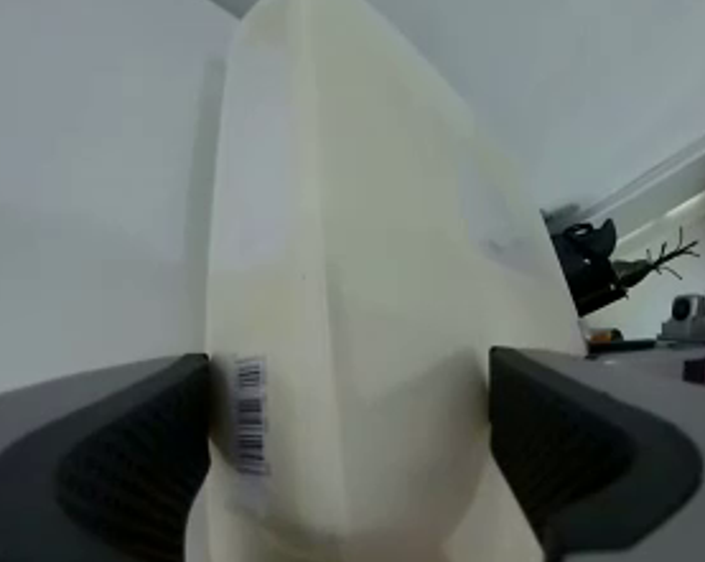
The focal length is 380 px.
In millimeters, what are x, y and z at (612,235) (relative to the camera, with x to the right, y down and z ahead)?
(1021, -134, 1342)

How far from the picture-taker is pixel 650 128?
87.1cm

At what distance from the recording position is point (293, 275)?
0.262 feet

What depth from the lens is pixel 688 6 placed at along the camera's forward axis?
42.4 centimetres

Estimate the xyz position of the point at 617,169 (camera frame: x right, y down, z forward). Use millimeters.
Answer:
(891, -332, 1090)

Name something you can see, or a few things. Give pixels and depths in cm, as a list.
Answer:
- package (342, 265): 8.1 cm

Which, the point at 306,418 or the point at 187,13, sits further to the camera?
the point at 187,13

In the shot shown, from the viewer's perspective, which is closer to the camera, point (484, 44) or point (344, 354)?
point (344, 354)

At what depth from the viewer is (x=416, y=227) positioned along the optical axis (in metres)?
0.104

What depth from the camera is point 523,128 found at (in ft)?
2.158

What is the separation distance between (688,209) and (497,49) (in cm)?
527.9

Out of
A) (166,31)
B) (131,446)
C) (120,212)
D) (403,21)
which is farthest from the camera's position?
(403,21)

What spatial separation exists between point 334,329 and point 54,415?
1.94 inches

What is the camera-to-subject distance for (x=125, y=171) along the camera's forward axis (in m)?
0.146

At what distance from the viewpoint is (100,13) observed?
145 millimetres

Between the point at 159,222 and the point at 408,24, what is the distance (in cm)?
37.2

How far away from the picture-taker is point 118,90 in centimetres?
14.8

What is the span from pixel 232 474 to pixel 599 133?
1024 mm
